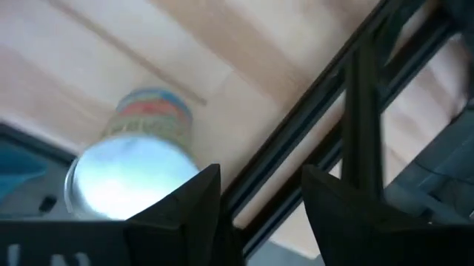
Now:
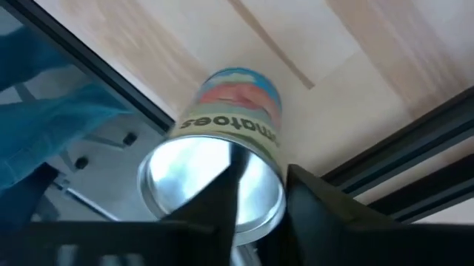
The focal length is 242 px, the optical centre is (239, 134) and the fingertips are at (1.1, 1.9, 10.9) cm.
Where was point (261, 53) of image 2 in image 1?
[154, 83]
